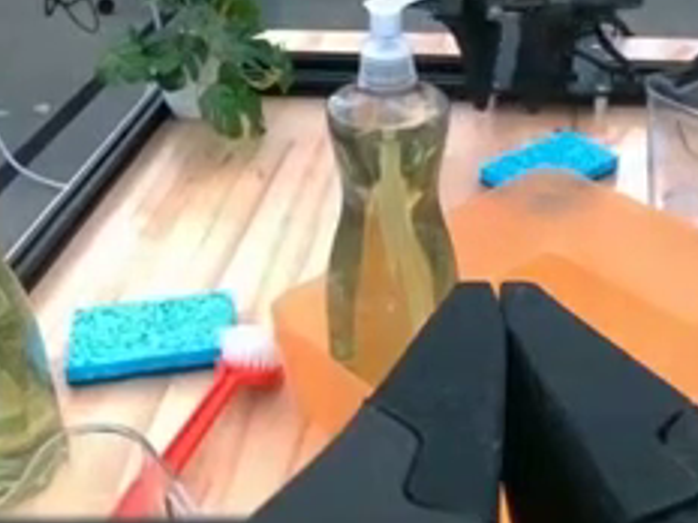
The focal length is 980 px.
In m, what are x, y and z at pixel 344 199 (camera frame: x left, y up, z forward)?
(0.002, 0.032, 0.493)

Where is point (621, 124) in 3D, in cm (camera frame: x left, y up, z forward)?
(-25.4, 12.8, 88.8)

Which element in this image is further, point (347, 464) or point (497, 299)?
point (497, 299)

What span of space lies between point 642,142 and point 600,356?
0.817m

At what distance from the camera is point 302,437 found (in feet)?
1.879

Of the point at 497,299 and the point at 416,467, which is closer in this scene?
the point at 416,467

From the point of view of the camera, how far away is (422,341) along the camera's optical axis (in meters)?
0.090

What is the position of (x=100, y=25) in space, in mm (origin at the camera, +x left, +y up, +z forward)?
(893, 857, 3515)

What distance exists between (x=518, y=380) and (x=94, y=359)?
0.563 metres

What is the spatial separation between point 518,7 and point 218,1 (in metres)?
0.317

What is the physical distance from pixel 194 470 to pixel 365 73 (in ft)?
0.792

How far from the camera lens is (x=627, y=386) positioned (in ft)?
0.258

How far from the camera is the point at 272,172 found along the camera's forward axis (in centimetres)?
83.5

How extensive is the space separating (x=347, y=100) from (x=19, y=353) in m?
0.214

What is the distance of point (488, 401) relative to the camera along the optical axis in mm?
77

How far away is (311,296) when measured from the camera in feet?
1.867

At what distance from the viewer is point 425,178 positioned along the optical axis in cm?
47.6

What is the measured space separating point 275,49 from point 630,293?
1.535 ft

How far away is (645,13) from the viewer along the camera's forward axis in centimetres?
327.9

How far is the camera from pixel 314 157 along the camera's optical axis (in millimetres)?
859
